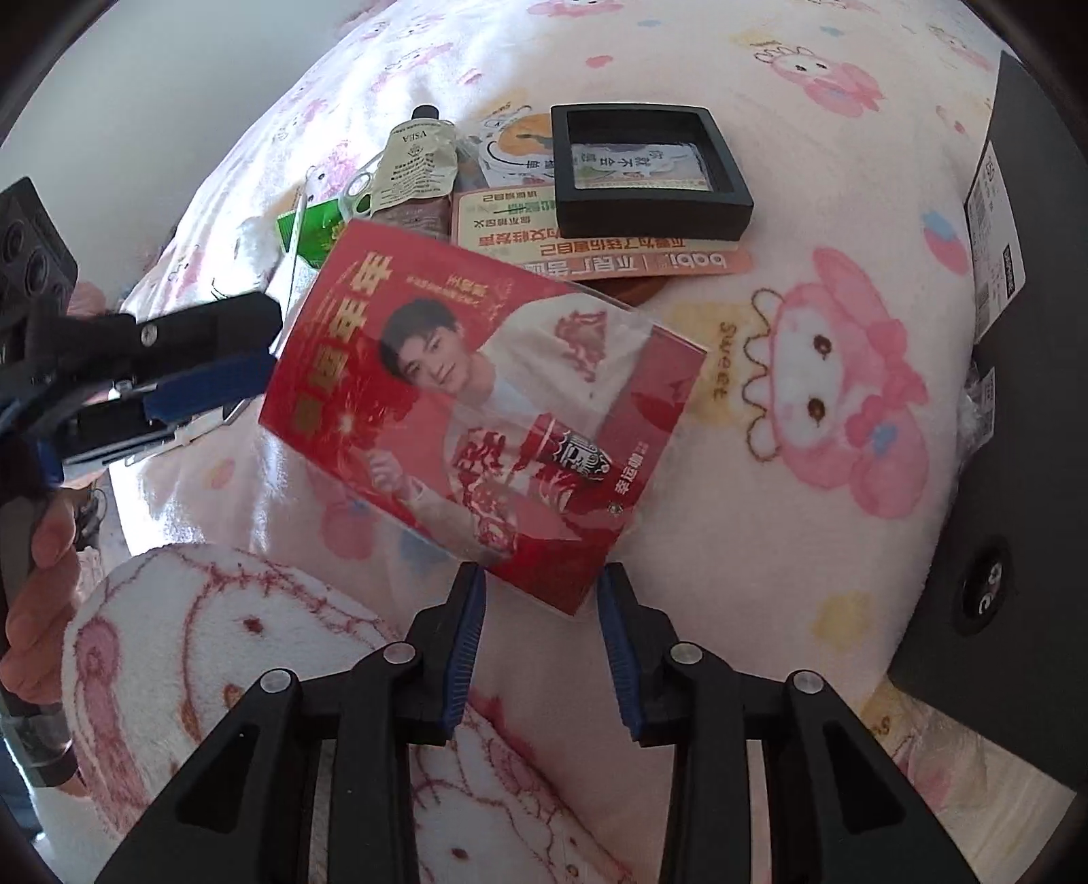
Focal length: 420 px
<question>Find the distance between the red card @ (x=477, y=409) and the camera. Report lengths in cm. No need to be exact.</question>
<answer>11 cm</answer>
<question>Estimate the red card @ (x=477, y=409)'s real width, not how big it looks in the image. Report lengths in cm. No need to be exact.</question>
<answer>8 cm</answer>
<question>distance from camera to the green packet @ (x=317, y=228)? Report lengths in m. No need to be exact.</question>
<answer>0.20 m</answer>
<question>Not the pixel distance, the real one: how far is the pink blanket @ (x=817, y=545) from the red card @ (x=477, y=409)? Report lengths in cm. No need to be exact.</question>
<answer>11 cm</answer>
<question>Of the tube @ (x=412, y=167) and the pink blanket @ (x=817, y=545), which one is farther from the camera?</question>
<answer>the tube</answer>
